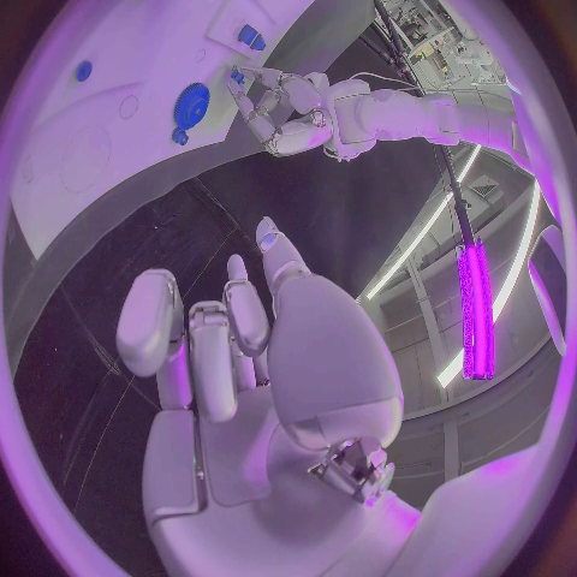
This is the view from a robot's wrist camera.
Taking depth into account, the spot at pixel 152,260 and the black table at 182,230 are 21.2 centimeters apart.
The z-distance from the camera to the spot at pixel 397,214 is 108.0 centimeters.
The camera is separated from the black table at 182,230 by 77.6 centimeters.
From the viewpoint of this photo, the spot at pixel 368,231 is 114.8 centimeters away.
